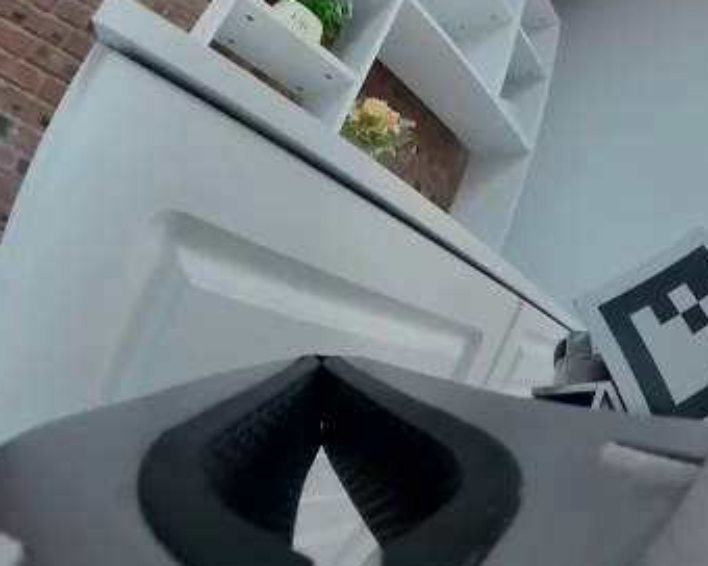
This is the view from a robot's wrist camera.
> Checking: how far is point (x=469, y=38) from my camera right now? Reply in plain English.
The scene depth at point (x=469, y=38) is 0.842 metres.
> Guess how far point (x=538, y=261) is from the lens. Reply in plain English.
The distance between the camera and point (x=538, y=261) comes out to 1.260 metres.
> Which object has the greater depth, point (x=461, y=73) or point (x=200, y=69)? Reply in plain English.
Comparing how far point (x=461, y=73) and point (x=200, y=69) are from the camera, the farther is point (x=461, y=73).
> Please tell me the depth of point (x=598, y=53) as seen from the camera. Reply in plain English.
The range from the camera to point (x=598, y=53) is 1.107 metres.
